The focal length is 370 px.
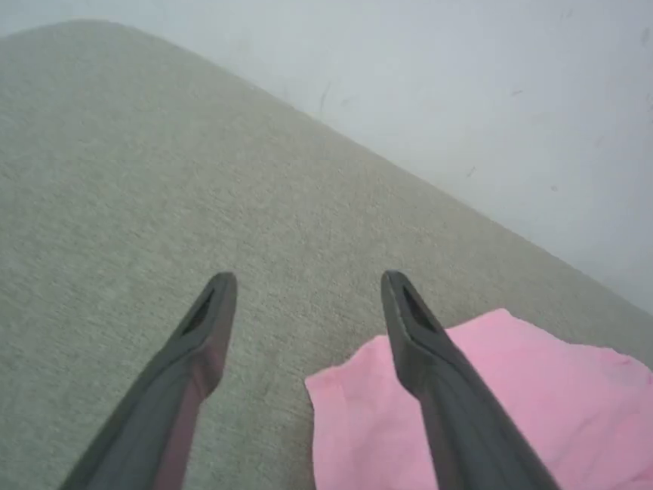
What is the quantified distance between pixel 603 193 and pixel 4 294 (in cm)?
73.4

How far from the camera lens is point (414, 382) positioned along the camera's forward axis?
0.269 ft

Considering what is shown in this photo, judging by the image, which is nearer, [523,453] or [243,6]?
[523,453]

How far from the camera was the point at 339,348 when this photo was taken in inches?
9.35

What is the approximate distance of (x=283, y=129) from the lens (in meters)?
0.400

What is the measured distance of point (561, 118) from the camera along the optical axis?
1.749ft

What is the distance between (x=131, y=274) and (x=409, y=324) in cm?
18.8

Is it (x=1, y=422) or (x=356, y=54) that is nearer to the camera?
(x=1, y=422)

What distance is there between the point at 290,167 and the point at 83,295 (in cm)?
20.4

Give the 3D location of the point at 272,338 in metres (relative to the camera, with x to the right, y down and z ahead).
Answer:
(-0.033, 0.057, 0.224)

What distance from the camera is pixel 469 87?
0.538 m

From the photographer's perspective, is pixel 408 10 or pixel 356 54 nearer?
pixel 408 10

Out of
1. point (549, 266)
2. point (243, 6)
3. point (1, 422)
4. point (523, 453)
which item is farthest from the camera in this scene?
point (243, 6)

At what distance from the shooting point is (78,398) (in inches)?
6.75

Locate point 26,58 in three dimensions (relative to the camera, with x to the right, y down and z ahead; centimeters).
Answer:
(-26.6, -16.6, 32.2)

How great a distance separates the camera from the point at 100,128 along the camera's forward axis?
0.286 metres

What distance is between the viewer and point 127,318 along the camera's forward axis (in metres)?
0.201

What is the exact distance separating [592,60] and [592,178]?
0.179 meters

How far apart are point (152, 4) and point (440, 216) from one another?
546 mm

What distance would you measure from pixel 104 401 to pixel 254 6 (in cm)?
55.9

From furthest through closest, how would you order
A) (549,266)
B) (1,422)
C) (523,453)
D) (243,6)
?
1. (243,6)
2. (549,266)
3. (1,422)
4. (523,453)

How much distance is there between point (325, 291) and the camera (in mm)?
262

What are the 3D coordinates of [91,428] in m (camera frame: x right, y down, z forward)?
(-0.110, 0.086, 0.167)
